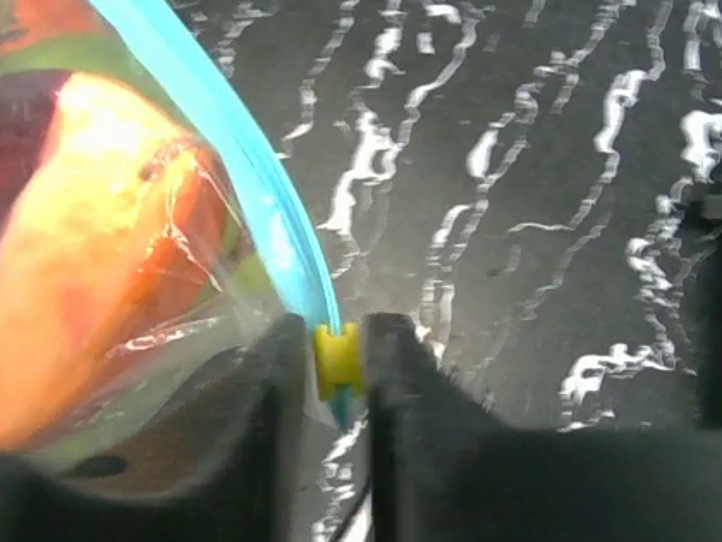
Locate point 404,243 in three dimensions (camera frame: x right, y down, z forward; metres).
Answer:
(0.022, -0.014, 0.368)

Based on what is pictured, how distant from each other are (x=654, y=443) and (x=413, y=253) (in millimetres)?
335

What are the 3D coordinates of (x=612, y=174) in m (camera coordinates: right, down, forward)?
(0.134, -0.051, 0.391)

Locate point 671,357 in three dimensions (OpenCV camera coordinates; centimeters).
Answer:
(16.4, 4.5, 39.0)

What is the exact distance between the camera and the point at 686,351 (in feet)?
1.284

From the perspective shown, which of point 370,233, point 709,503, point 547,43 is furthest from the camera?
point 547,43

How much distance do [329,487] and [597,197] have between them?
7.90 inches

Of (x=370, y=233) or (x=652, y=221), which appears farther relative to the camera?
(x=652, y=221)

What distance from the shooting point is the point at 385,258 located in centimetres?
36.6

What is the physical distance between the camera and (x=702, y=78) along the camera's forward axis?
0.405 metres

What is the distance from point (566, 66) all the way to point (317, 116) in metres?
0.138

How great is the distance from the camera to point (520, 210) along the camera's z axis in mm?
380

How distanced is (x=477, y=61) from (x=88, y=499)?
362 millimetres

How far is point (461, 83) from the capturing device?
380mm

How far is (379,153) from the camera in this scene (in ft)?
1.211

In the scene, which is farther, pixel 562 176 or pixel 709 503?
pixel 562 176

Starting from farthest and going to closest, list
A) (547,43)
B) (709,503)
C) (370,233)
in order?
(547,43) > (370,233) > (709,503)

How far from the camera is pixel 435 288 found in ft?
1.213

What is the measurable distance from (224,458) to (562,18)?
0.366 meters

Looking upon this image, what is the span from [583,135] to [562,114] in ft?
0.051

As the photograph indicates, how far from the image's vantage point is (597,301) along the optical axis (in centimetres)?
38.4

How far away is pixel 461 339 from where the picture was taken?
1.214 feet
